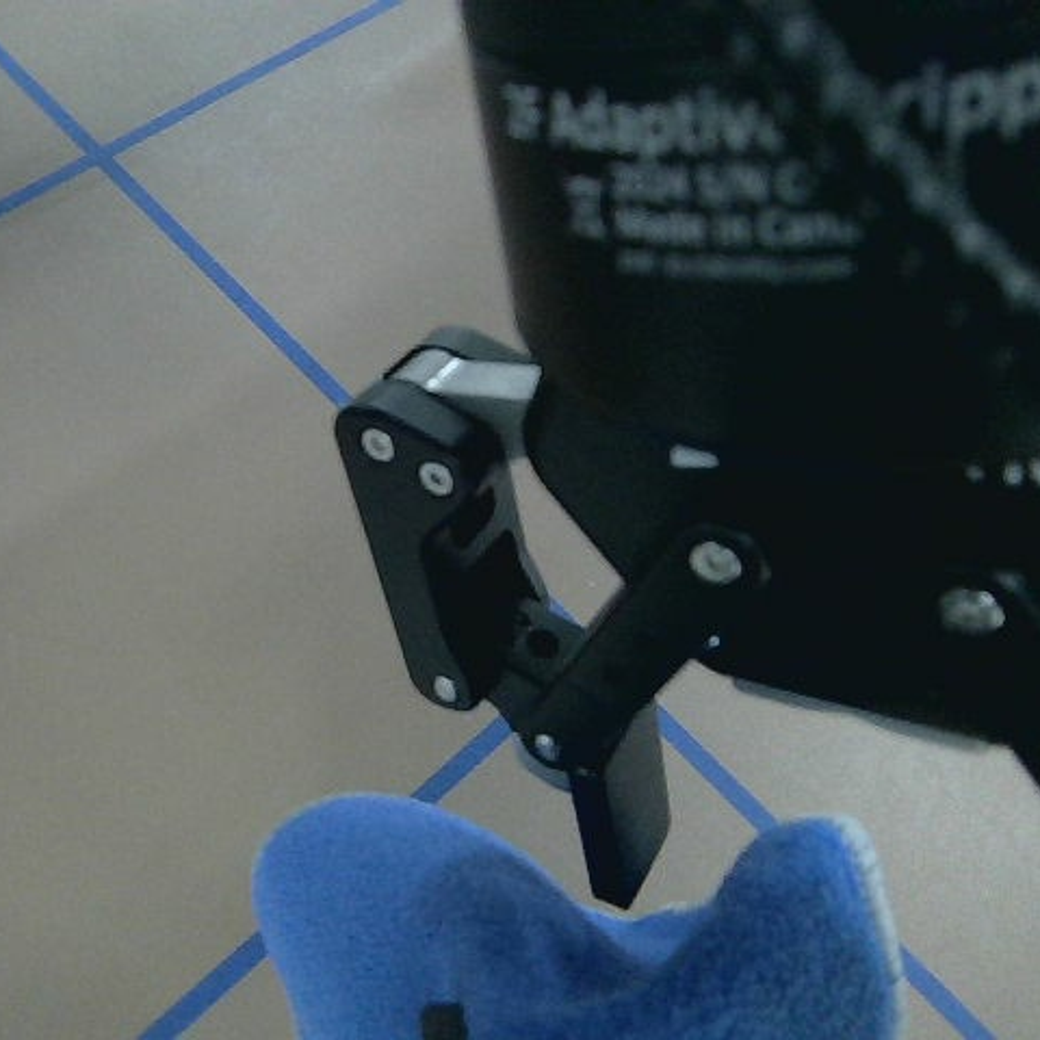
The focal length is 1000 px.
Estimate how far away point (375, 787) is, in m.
0.44
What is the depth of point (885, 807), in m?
0.46
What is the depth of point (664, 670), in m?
0.15
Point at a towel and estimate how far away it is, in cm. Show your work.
Position in the image: (412, 926)
Opposite edges: (258, 917), (889, 917)
Size in the image = 889 − 258 = 631 px
Physical size ≈ 11.8 cm
Distance from the camera = focal length × physical size / size in the image = 1000 × 11.8 / 631 = 18.7 cm
